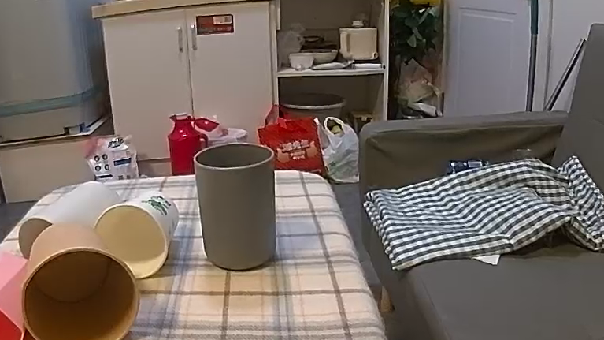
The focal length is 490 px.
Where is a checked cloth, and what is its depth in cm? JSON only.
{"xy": [494, 204], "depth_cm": 89.8}
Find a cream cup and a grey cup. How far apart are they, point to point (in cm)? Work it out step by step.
Cream cup: pixel (139, 232), depth: about 43.4 cm
Grey cup: pixel (235, 206), depth: about 41.7 cm
Difference across the image: about 9.2 cm
Depth difference = 43.4 - 41.7 = 1.7 cm
Distance = sqrt(difference across the image^2 + depth difference^2) = sqrt(9.2^2 + 1.7^2) = 9.4 cm
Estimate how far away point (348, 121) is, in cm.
215.3
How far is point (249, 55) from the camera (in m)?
1.87
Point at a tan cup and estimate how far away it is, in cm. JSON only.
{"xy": [80, 291], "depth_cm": 38.8}
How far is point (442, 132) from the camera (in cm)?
107.6
